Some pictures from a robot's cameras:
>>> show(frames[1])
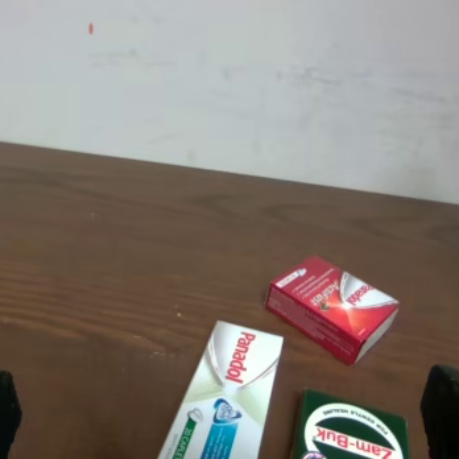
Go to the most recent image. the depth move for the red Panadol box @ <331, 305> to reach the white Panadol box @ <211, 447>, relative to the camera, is closer
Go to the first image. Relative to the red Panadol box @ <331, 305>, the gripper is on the left.
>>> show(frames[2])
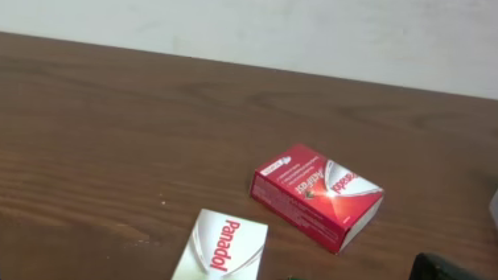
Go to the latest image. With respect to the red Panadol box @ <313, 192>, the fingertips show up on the left side of the frame.
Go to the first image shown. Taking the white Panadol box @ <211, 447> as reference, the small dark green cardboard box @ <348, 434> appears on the right side in the photo.
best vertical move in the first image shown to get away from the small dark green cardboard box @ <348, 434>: up
